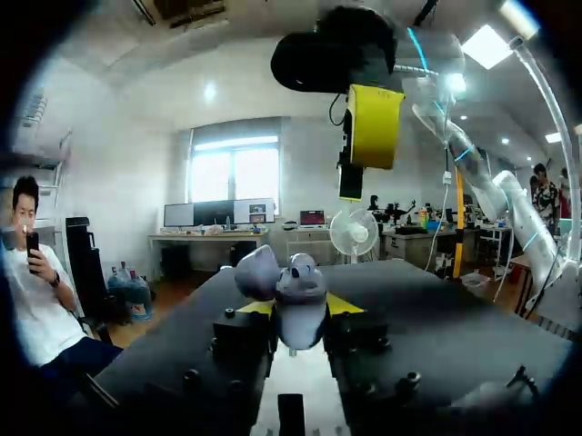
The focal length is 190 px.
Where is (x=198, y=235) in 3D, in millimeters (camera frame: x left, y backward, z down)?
(1214, -2073, 163)

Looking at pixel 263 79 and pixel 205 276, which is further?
pixel 205 276

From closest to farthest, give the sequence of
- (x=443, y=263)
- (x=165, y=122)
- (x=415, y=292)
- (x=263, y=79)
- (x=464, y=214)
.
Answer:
(x=415, y=292), (x=464, y=214), (x=443, y=263), (x=263, y=79), (x=165, y=122)

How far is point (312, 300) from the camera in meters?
0.084

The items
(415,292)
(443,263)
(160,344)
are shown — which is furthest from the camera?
(443,263)

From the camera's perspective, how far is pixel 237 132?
2.879 metres

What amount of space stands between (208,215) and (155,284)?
1.367 metres

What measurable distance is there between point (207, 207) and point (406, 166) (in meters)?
3.215

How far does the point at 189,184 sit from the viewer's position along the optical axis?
293.7 centimetres

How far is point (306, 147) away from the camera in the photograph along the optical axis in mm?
2878

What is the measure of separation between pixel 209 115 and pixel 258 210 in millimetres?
1762

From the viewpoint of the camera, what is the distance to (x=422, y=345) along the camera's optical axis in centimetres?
18.8

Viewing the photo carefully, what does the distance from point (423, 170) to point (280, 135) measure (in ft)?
8.225

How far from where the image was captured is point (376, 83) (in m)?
0.106

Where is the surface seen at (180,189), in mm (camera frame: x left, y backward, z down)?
(2071, -2832, -570)

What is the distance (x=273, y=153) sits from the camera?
295.2cm

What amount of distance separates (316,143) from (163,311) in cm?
309.4

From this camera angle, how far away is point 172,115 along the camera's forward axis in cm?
214.8

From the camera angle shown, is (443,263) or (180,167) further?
(180,167)

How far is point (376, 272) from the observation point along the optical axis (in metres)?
0.561

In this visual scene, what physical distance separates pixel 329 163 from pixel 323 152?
0.674ft

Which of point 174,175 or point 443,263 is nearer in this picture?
point 443,263

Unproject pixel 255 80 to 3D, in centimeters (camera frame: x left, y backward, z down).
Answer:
(54.0, -184.5, -175.4)
